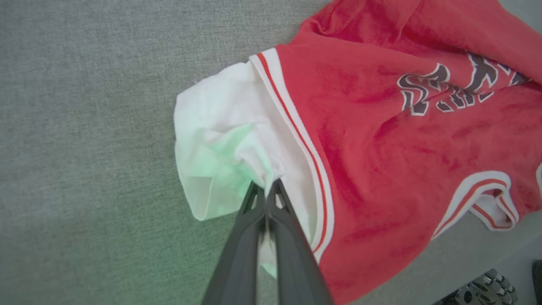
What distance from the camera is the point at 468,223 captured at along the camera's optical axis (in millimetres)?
175

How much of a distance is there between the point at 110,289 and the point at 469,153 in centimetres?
27.4

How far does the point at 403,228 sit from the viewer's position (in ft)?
0.485

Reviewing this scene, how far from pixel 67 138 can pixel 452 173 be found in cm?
26.6

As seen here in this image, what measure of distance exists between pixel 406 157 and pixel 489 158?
87 mm

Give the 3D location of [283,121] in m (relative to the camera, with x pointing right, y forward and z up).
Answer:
(0.008, 0.130, 0.015)

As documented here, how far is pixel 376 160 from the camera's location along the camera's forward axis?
0.152 m

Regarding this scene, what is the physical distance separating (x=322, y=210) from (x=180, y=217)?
0.285 feet

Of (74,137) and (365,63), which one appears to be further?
(365,63)

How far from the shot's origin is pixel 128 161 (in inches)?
4.54

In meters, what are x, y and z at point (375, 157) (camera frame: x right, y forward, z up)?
(0.078, 0.152, -0.008)

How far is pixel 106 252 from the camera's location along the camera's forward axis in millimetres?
110

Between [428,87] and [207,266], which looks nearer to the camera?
[207,266]

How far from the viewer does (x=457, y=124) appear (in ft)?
0.565

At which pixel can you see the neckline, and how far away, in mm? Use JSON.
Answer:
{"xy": [487, 203], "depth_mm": 175}

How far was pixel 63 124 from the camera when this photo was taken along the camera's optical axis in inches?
4.25

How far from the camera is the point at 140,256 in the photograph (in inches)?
4.53
